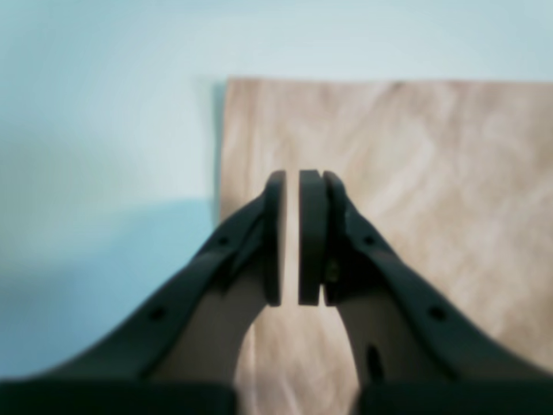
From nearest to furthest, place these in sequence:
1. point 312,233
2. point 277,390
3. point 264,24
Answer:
point 312,233 < point 277,390 < point 264,24

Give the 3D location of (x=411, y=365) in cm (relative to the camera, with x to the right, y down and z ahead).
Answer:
(2.6, 3.0, 5.7)

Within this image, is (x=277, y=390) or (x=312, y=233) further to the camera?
(x=277, y=390)

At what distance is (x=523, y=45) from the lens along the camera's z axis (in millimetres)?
177

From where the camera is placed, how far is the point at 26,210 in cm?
18.5

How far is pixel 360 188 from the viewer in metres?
0.168

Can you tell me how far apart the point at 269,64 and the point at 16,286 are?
187 mm

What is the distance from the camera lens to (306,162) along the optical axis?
17.5 cm

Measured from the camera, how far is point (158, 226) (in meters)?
0.175

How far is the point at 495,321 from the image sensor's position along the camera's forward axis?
14.3cm

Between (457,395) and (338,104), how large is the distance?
0.167m

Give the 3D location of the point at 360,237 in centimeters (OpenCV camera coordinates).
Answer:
(2.3, 0.8, 8.4)

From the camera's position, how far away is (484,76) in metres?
0.176

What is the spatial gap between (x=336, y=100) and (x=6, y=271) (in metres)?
0.205

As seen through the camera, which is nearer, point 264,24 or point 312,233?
point 312,233

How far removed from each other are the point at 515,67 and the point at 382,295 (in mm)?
190

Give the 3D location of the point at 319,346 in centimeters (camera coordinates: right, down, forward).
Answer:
(2.1, 6.7, 15.0)

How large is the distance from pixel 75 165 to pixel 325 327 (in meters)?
0.166

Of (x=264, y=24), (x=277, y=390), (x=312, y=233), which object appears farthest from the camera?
(x=264, y=24)

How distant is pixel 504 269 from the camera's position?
0.491ft

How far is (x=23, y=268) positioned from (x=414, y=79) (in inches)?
9.56

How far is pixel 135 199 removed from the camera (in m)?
0.180
